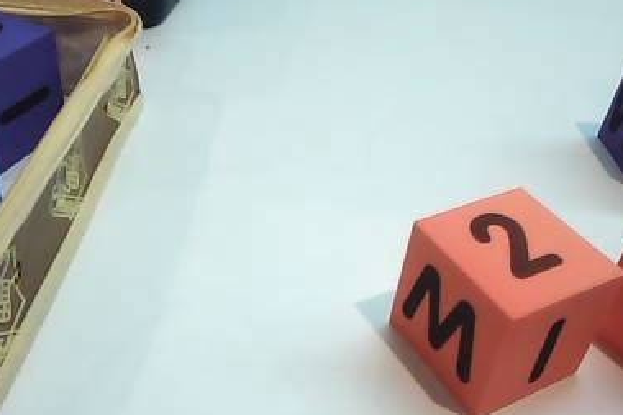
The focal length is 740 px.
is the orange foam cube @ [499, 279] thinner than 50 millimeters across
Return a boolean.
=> false
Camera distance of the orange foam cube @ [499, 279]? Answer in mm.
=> 234
